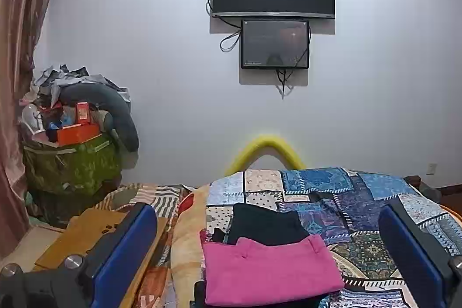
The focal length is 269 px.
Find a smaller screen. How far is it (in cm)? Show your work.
Position in the image: (275, 44)
Edge pixels: (240, 44), (308, 44)
Apparent size = 308 − 240 = 68 px
Real size ≈ 38.8 cm
Distance = focal length × real size / apparent size = 269 × 38.8 / 68 = 153.5 cm
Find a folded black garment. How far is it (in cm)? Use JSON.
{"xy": [266, 222], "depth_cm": 64.5}
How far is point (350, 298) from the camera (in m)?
0.425
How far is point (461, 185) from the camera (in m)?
1.855
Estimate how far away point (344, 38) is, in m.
1.568
